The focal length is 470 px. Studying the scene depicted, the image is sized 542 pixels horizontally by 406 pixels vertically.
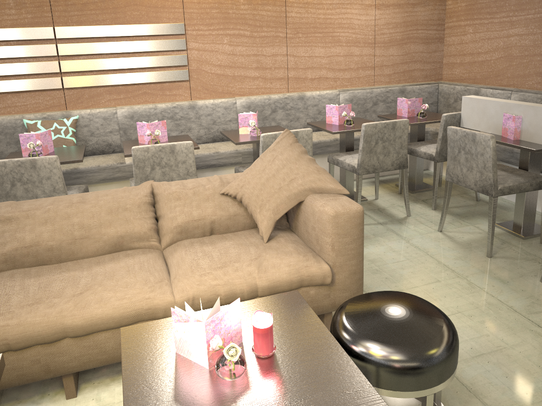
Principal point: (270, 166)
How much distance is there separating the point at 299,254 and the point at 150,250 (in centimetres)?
73

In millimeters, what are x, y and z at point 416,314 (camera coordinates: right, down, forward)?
(484, 494, 1553)

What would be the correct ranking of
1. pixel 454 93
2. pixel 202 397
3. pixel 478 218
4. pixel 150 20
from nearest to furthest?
pixel 202 397 → pixel 478 218 → pixel 150 20 → pixel 454 93

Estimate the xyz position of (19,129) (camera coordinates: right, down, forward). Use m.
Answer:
(-2.03, -0.29, 3.78)

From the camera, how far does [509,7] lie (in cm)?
421

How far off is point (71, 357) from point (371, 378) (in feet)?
3.70

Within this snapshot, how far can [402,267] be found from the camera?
9.22 feet

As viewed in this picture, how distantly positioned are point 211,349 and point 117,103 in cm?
324

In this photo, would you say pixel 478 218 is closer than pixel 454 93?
Yes

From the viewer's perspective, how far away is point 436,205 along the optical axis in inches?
150

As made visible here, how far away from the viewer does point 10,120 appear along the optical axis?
375 cm

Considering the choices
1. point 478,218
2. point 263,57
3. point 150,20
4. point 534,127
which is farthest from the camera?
point 263,57

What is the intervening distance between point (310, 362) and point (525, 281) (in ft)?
5.77

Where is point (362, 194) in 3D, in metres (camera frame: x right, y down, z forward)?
(0.81, 0.25, 4.15)

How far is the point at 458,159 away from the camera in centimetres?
303

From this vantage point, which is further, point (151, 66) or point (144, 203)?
point (151, 66)

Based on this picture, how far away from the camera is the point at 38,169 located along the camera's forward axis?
8.80ft

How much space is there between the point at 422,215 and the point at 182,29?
8.46ft

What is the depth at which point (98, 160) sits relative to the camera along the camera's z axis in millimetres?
3814

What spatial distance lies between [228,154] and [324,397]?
2.87 m

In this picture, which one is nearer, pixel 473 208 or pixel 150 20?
pixel 473 208

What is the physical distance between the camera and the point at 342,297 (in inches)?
83.9

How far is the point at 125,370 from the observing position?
4.58ft
